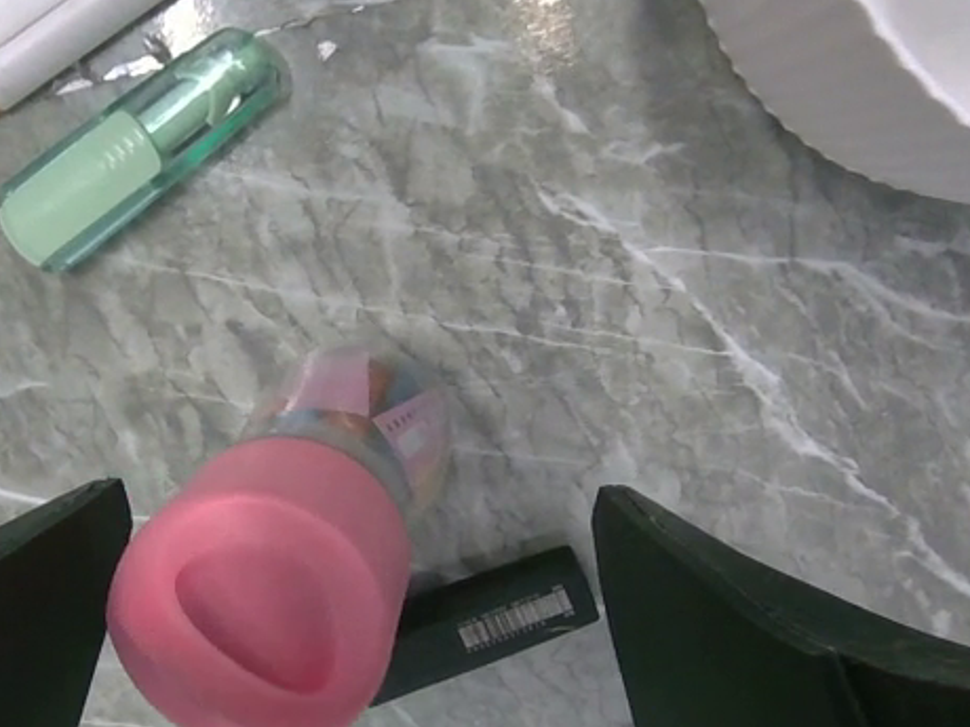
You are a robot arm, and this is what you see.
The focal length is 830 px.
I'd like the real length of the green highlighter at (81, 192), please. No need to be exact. Approx. 9 cm
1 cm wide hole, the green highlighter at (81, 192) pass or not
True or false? False
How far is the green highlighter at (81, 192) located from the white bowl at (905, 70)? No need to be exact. Approx. 18 cm
